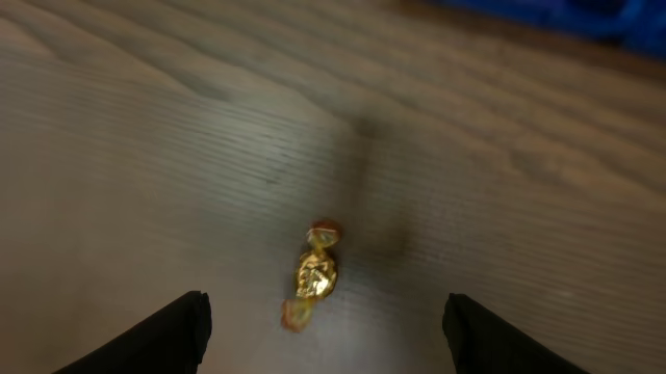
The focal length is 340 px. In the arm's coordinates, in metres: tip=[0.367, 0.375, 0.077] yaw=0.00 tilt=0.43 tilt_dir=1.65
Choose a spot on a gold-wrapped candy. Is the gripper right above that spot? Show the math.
Gold-wrapped candy: pixel (317, 270)
Spot straight below the gripper: (339, 236)
Error right in the picture ≈ -0.010 m
Error up in the picture ≈ -0.016 m
Picture right, in the arm's axes = (cos(yaw), sin(yaw)) = (cos(0.00), sin(0.00)) = (1.000, 0.000)
Picture up, in the arm's axes = (-sin(yaw), cos(yaw)) = (0.000, 1.000)
Move = error right * picture right + error up * picture up = -0.010 * (1.000, 0.000) + (-0.016) * (0.000, 1.000) = (-0.010, -0.016) m
Goal = tip + move = (0.367, 0.375) + (-0.010, -0.016) = (0.357, 0.359) m
Length of the move = sqrt((-0.010)^2 + (-0.016)^2) = 0.019 m
Lined up (within 0.02 m)? 0.019 < 0.02, so yes
